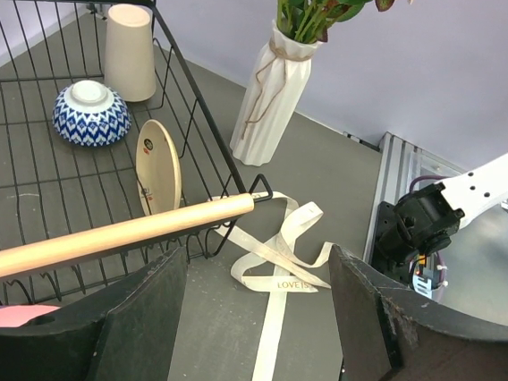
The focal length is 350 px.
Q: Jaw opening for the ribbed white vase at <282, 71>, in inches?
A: 3.0 inches
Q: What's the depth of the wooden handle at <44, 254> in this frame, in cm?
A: 26.0 centimeters
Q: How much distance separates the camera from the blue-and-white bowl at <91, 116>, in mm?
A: 511 millimeters
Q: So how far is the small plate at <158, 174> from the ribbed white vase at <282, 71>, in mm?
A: 222 millimeters
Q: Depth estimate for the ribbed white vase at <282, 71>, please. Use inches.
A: 18.6 inches
